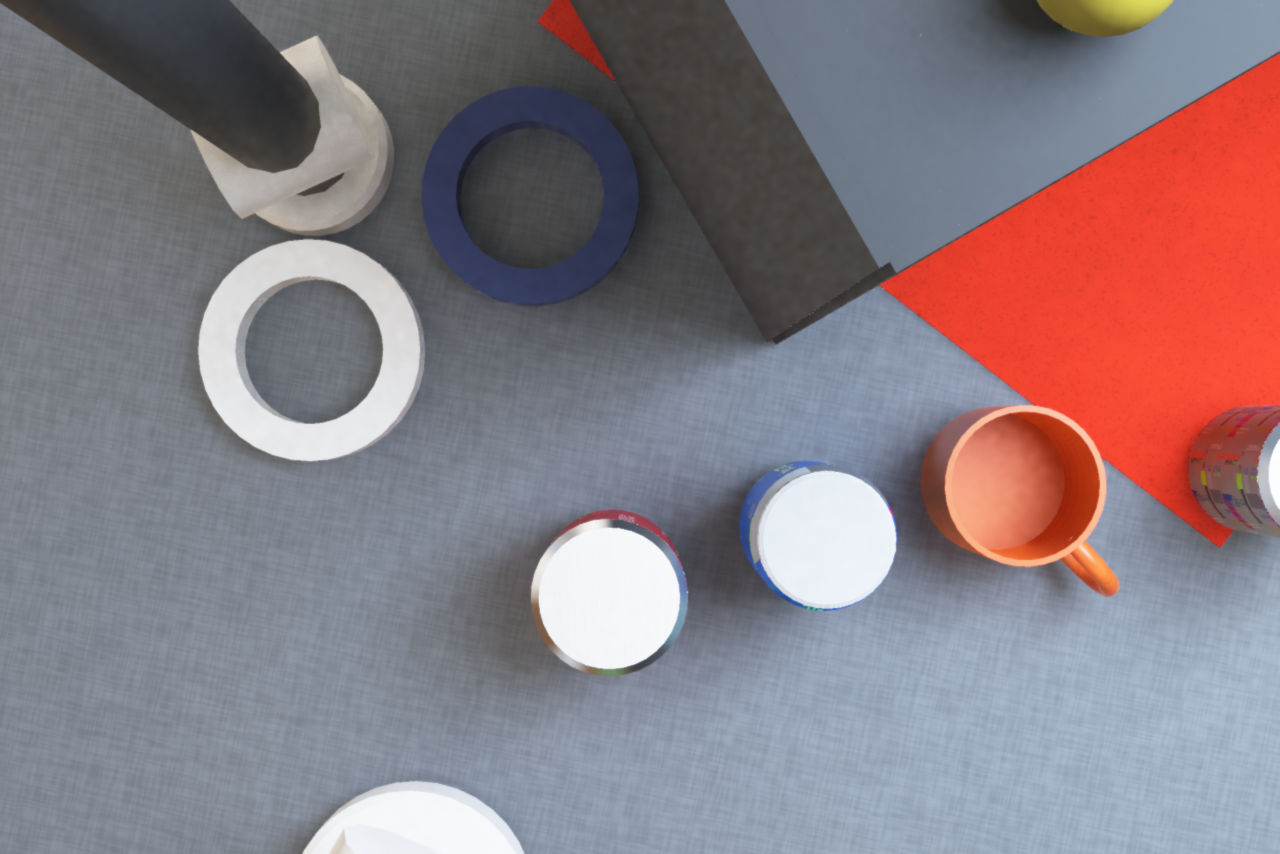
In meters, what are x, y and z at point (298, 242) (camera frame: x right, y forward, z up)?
(-0.175, 0.992, 0.095)

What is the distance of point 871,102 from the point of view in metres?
0.54

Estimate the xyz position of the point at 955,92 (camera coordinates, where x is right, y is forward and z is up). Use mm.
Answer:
(88, 537, 93)

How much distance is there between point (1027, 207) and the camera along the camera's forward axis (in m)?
1.01

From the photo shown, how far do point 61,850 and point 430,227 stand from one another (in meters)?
0.38

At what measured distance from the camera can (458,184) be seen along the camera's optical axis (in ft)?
3.28

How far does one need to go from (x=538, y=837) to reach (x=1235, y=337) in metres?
0.45

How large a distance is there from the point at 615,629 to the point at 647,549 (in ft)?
0.13

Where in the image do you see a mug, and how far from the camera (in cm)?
(1019, 489), 101.2 cm

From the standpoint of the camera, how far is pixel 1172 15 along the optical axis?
0.54 metres

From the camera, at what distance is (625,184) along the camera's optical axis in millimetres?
991

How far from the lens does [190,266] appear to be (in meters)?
1.02

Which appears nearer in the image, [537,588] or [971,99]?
[971,99]

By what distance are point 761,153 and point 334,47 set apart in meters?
0.44

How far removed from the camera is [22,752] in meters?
1.02

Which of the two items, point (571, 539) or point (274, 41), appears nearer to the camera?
point (571, 539)

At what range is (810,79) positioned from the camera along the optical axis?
537 millimetres

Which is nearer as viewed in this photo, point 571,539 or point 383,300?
point 571,539
